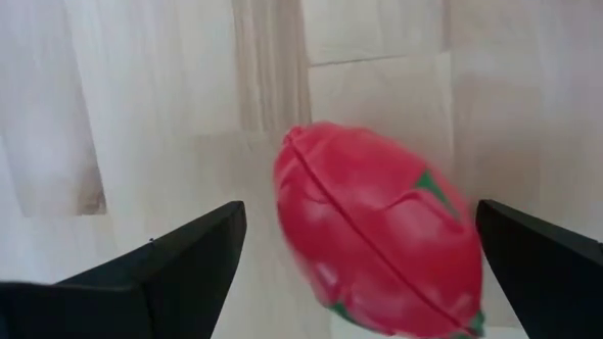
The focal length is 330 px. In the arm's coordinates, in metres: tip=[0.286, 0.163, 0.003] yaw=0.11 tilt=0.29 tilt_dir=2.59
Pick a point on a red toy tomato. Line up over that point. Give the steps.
Red toy tomato: pixel (378, 227)
Where the gripper would land: (359, 214)
Error right in the image ~ 0.009 m
Error up in the image ~ 0.010 m (measured parallel to the ground, though from here the point appears below the landing spot)
Image right, in the arm's axes = (cos(yaw), sin(yaw)) = (cos(0.11), sin(0.11)) = (0.994, 0.110)
Image up, in the arm's axes = (-sin(yaw), cos(yaw)) = (-0.110, 0.994)
Move = error right * image right + error up * image up = 0.009 * (0.994, 0.110) + 0.010 * (-0.110, 0.994) = (0.008, 0.011) m
Target = tip + move = (0.286, 0.163) + (0.008, 0.011) = (0.294, 0.174) m
Distance to move = sqrt(0.008**2 + 0.011**2) = 0.014 m
Already lined up (within 0.02 m)? 0.014 < 0.02, so yes
